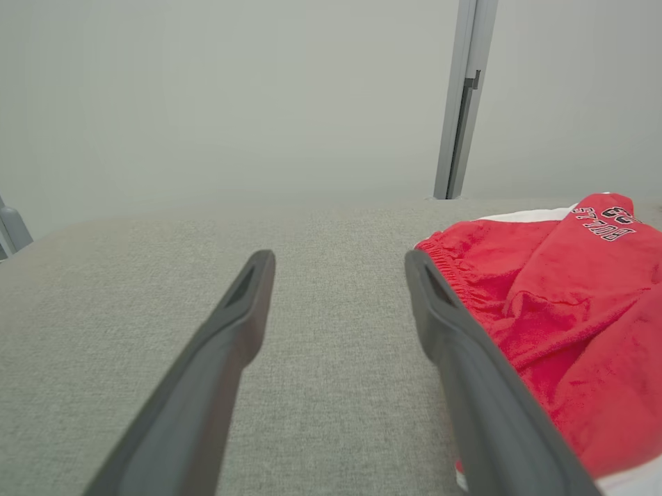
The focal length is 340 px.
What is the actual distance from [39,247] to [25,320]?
164 mm

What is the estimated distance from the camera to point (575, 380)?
0.600ft

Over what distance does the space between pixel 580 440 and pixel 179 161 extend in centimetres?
77.2

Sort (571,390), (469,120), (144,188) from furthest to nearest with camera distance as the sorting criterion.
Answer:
(144,188) > (469,120) > (571,390)

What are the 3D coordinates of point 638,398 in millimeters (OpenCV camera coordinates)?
(161, 79, 168)

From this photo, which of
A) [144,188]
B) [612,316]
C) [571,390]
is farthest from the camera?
[144,188]

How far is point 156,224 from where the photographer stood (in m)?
0.427

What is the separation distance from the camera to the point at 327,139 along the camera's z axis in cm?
69.7

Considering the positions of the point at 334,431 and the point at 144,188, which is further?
the point at 144,188

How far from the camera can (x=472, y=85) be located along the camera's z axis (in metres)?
0.640

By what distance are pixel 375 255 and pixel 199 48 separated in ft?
1.777

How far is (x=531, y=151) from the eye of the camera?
704 mm

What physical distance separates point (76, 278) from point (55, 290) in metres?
0.019

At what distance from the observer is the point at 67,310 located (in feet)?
0.946

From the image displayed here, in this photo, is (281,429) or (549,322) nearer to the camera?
(281,429)

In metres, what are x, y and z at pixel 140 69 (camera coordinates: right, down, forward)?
(-0.354, -0.331, 0.633)

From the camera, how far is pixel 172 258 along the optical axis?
0.348m

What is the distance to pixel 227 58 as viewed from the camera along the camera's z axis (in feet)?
2.034

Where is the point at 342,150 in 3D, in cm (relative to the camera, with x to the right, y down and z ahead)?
(2.4, -20.4, 70.7)

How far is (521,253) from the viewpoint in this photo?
0.978 ft

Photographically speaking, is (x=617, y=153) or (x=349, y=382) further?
(x=617, y=153)

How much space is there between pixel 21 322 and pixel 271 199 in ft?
1.745

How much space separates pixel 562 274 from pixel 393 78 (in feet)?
1.668
